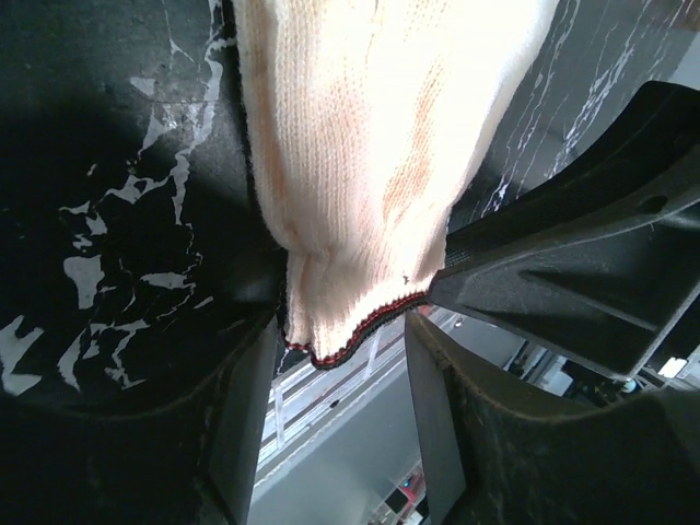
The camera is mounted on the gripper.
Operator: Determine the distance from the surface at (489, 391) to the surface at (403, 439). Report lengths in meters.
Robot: Straight line: 0.418 m.
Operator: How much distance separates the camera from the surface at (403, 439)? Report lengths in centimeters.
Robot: Roughly 46.1 cm from the viewpoint.
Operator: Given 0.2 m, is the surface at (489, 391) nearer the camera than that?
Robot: yes
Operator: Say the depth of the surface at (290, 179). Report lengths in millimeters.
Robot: I'd estimate 104 mm.
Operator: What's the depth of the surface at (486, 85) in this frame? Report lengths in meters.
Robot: Looks like 0.127 m.
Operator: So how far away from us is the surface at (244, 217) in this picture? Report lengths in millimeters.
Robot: That's 115 mm.
